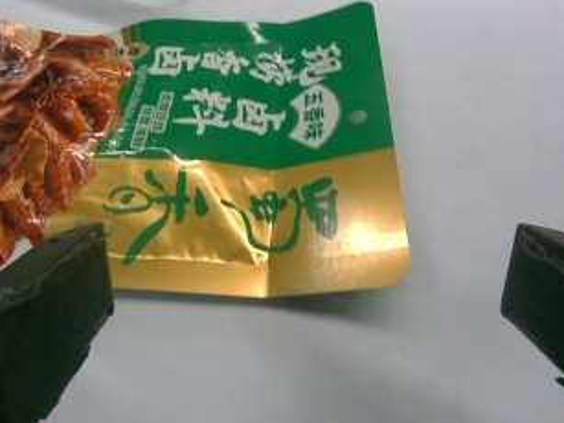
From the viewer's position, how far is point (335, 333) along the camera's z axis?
0.15m

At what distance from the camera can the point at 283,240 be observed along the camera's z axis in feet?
0.53

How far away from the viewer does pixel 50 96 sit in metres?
0.20

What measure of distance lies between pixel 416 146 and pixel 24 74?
21.3cm

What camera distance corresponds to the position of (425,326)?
15.6cm

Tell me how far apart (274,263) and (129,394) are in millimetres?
70

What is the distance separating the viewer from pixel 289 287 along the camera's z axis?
150 millimetres

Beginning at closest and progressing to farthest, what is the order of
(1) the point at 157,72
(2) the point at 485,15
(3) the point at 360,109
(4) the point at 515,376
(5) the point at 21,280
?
(5) the point at 21,280 < (4) the point at 515,376 < (3) the point at 360,109 < (1) the point at 157,72 < (2) the point at 485,15

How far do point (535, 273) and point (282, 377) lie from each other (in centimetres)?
9.5

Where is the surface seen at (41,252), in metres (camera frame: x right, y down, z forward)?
(-0.044, 0.008, 0.072)

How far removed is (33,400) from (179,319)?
0.10 m

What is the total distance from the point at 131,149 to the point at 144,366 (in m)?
0.09

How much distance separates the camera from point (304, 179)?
172 millimetres

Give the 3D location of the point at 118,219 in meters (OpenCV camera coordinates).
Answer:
(-0.069, 0.003, 0.166)

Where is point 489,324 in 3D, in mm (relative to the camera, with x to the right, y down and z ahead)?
(80, 44, 156)

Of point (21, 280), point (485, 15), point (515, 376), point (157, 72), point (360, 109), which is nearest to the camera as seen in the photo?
point (21, 280)

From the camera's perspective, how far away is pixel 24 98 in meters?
0.20

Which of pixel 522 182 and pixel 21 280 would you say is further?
pixel 522 182

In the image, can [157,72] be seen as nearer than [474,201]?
No

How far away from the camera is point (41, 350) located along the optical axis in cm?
6.3

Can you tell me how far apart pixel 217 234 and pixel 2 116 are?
5.21 inches

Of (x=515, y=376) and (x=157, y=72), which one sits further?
(x=157, y=72)

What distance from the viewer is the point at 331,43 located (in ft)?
0.70
